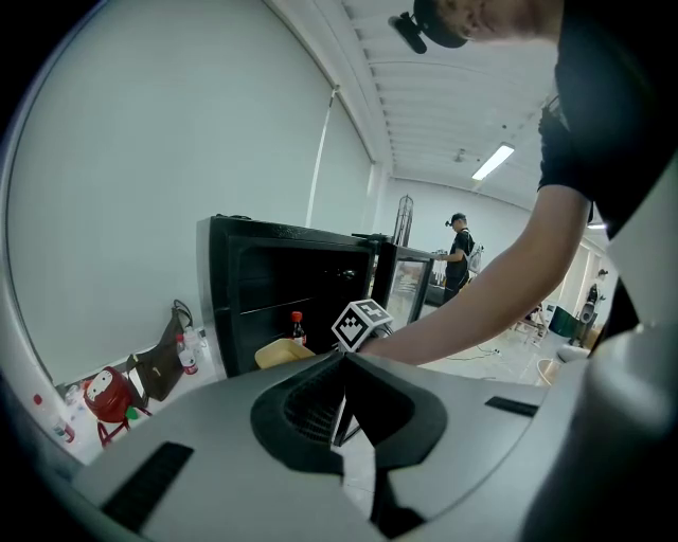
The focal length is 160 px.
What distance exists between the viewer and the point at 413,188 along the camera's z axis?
10.957 ft

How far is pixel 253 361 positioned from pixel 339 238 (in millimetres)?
412

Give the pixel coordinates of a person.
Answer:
(459, 250)

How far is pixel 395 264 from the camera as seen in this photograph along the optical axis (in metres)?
0.417

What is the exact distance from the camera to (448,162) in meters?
2.463

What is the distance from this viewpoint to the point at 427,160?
8.724 feet

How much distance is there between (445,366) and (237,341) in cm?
197.6

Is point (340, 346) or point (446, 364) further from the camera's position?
point (446, 364)

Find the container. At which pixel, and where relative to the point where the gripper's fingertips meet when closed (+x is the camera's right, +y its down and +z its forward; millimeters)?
(277, 353), offset (-181, 164, 277)

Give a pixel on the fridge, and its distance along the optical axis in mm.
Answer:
(266, 281), 528 mm

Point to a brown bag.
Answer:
[158,366]

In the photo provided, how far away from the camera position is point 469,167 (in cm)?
232.2

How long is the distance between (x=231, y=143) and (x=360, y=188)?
220.4 cm

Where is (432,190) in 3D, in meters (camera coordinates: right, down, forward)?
(2.124, -1.922, 3.185)

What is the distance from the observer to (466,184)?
2.796 metres

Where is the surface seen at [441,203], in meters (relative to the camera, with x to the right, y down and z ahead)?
(2.282, -1.575, 3.149)

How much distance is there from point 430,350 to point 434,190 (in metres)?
4.130

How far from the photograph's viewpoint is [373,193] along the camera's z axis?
289.9 cm

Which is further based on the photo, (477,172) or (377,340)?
(477,172)

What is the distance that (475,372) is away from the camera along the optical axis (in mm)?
1268

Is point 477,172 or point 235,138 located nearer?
point 235,138
